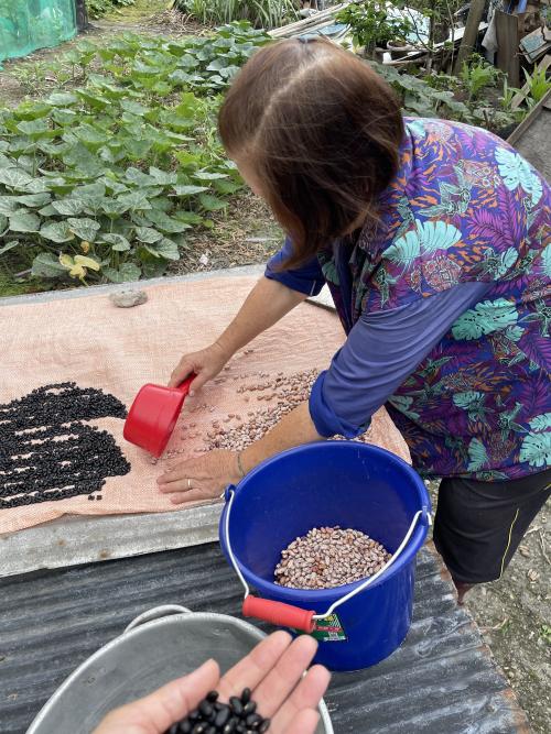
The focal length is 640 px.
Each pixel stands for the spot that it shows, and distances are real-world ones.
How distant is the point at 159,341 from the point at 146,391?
564mm

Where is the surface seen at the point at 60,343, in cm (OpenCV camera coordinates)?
(-81, -9, 241)

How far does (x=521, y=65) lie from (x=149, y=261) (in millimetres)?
3871

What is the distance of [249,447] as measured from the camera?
1506 mm

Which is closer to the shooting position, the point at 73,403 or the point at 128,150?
the point at 73,403

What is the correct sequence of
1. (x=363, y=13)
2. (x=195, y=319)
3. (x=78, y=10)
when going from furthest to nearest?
1. (x=78, y=10)
2. (x=363, y=13)
3. (x=195, y=319)

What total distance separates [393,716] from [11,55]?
728 cm

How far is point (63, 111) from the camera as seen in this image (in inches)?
159

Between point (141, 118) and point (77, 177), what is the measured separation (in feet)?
3.96

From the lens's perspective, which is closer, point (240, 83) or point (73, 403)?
point (240, 83)

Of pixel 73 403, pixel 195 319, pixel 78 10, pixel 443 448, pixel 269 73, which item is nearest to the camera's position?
pixel 269 73

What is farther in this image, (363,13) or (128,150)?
(363,13)

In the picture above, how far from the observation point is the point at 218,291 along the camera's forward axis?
107 inches

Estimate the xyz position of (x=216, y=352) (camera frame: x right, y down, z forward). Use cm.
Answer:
(-19, -5, 206)

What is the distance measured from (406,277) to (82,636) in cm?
105

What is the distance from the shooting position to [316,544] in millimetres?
1485

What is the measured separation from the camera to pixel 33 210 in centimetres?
336

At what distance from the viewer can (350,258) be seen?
49.9 inches

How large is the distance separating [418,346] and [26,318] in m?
1.86

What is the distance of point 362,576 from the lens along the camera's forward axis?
55.2 inches

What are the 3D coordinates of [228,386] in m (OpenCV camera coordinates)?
(-0.16, 0.07, 2.20)

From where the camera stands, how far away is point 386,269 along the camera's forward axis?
1.15 meters

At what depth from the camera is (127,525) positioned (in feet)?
5.62
